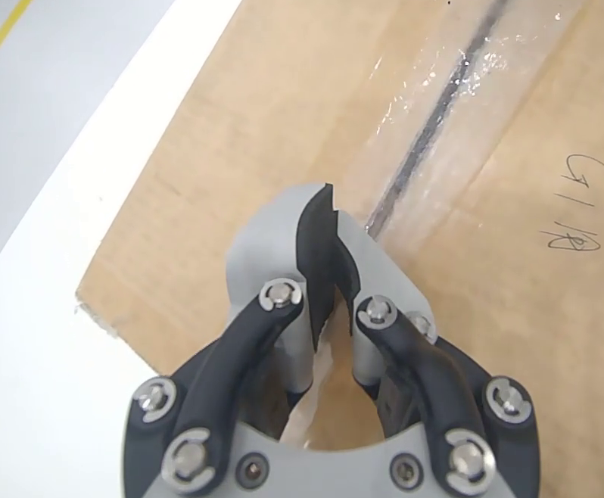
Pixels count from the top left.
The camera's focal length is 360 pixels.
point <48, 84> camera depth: 147.4 cm.
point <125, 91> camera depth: 43.0 cm.
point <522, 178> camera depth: 11.9 cm.
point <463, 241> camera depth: 12.5 cm.
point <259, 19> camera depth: 17.5 cm.
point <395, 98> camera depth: 14.2 cm.
